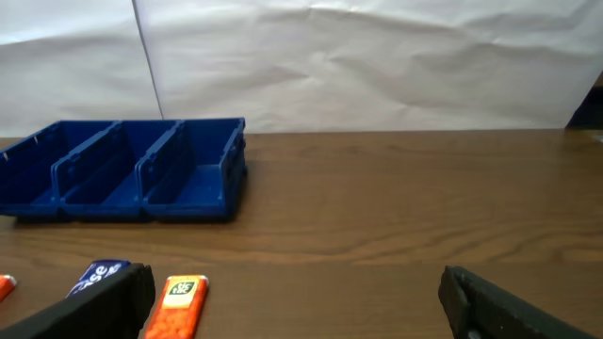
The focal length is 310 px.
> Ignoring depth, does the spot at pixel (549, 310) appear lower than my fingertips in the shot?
Yes.
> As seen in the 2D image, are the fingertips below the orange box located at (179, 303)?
No.
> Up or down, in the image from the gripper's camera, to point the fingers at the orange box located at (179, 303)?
For the fingers to point right at the orange box located at (179, 303), the wrist-cam view says move down.
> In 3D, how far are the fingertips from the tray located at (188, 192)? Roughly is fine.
Distance from the claw tips to the tray located at (188, 192) is estimated at 37 centimeters.
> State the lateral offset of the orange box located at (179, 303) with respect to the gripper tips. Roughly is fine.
The off-center distance of the orange box located at (179, 303) from the gripper centerline is 11 centimeters to the left.
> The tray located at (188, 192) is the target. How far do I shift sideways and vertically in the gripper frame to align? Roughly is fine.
In the tool frame, pointing the fingers straight at the tray located at (188, 192) calls for a shift of 16 centimeters to the left and 16 centimeters down.
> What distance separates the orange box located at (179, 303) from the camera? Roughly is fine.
Seen from the camera, the orange box located at (179, 303) lies at a depth of 26 centimeters.
